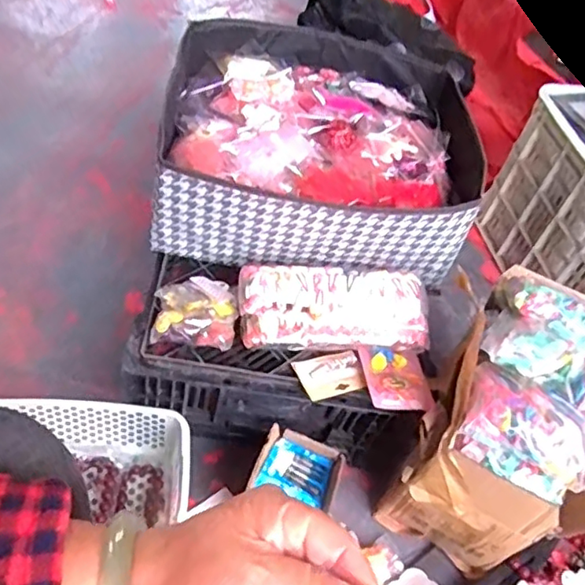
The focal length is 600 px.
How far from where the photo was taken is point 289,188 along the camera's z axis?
73.0cm

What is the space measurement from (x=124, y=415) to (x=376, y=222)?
1.330 ft

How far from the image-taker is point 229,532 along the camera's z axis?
0.257 meters

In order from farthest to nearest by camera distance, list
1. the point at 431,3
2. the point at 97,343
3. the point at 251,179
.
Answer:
the point at 431,3, the point at 97,343, the point at 251,179

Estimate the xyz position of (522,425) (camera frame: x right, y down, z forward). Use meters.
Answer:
(0.239, 0.139, 0.629)

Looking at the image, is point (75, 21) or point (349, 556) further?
point (75, 21)

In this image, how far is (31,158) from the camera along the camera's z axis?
1197 millimetres

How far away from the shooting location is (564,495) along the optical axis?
65.1 cm

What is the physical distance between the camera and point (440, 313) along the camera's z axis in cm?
112.9

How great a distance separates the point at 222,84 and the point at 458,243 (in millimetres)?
372

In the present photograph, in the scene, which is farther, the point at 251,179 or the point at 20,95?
the point at 20,95

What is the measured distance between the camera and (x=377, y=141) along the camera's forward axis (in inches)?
31.31

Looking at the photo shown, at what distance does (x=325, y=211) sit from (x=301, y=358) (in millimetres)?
190

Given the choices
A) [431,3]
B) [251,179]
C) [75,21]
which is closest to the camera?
[251,179]

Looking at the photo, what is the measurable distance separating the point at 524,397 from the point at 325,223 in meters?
0.291

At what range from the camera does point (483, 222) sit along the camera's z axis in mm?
1239

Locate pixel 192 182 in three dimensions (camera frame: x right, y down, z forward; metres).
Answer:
(-0.113, -0.124, 0.680)

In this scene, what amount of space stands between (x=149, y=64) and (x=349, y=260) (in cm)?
83.2

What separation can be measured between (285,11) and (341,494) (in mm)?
1350

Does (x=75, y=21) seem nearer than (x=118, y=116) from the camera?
No

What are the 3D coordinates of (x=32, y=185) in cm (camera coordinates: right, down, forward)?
(-50.2, -20.7, 116.0)

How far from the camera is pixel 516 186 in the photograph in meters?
1.155

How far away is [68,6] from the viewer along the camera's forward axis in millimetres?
1473
